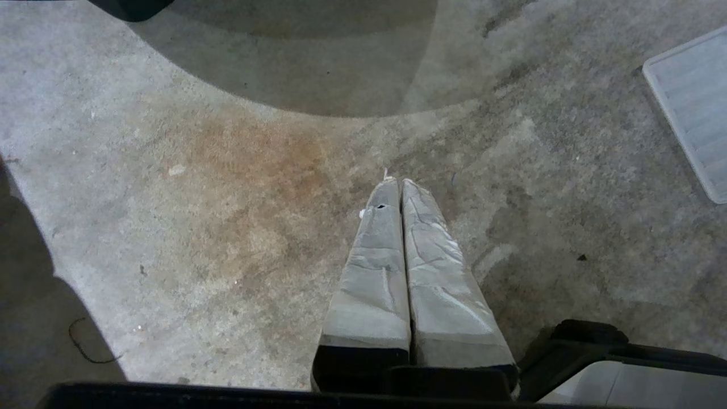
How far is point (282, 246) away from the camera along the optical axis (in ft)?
1.955

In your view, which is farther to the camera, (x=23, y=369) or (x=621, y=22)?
(x=621, y=22)

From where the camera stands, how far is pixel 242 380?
575mm

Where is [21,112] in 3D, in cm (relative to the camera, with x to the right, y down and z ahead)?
(-57.0, -16.5, 61.4)

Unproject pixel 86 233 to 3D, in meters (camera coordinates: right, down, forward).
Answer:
(-0.452, 0.036, 0.599)

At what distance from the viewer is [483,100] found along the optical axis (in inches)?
24.44

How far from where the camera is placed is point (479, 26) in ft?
2.077

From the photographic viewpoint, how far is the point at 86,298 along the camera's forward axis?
59.1 centimetres

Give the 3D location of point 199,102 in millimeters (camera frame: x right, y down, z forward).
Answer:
(-276, -183, 617)

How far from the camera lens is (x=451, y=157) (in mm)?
612

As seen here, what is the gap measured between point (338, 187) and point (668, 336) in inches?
23.12

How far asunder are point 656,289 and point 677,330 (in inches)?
2.84

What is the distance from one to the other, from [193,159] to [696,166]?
2.756 feet

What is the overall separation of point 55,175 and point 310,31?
0.489 m

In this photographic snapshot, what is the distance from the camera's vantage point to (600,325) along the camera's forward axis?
510mm

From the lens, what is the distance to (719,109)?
2.038ft

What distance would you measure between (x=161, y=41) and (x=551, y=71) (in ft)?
2.203

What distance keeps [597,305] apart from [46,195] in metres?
0.919

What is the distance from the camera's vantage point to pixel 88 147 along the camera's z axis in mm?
610
